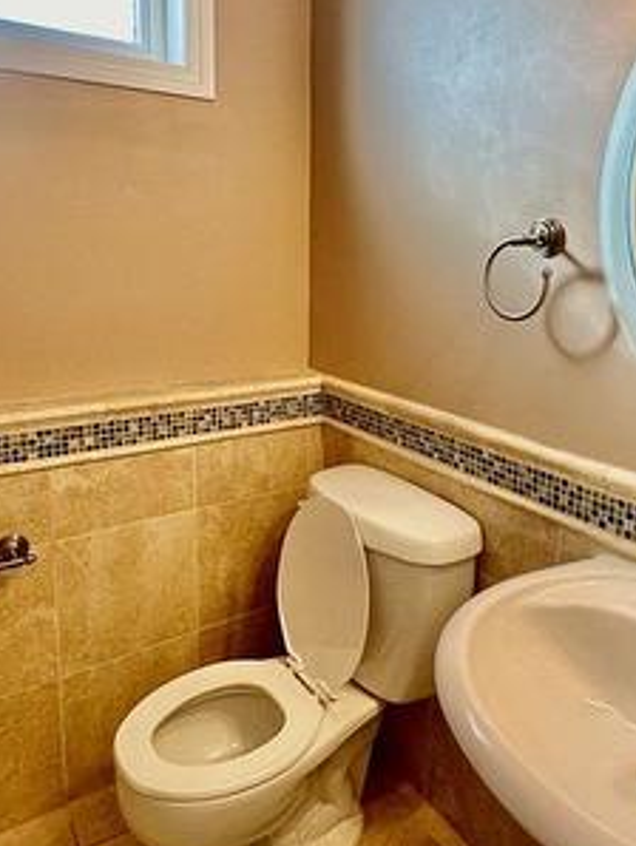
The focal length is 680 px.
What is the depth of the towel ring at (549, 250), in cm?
120.7
